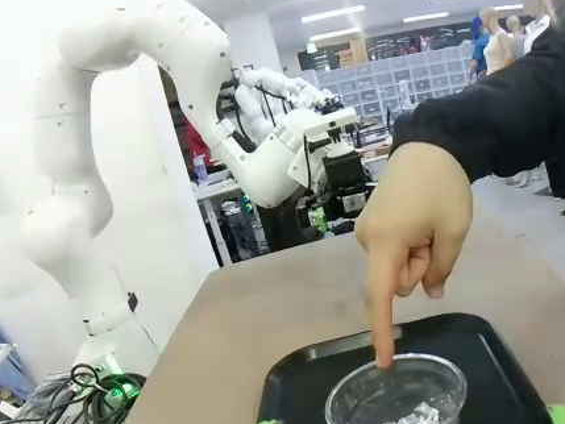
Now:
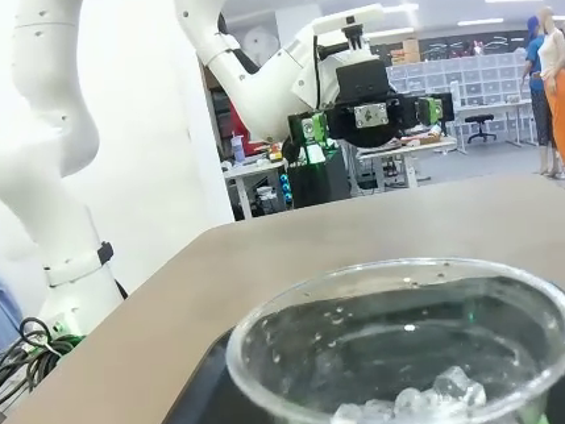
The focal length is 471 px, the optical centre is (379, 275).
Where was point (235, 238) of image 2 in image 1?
[239, 282]
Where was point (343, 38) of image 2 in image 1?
[326, 136]
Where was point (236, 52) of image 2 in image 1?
[233, 134]
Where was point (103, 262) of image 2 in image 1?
[132, 311]
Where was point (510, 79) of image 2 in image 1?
[458, 73]
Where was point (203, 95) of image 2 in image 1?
[174, 129]
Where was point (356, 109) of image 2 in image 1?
[341, 199]
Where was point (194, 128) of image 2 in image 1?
[169, 163]
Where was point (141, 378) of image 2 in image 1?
[213, 406]
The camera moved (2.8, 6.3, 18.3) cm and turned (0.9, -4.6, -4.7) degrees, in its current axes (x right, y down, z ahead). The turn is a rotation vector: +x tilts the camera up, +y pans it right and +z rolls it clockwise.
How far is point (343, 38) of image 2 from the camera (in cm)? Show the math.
Same point in image 1: (326, 136)
Lens distortion: too large to triangulate
Depth by eye ≈ 44.8 cm
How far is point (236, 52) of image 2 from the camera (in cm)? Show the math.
Same point in image 1: (233, 134)
Lens distortion: too large to triangulate
Depth by eye ≈ 54.7 cm
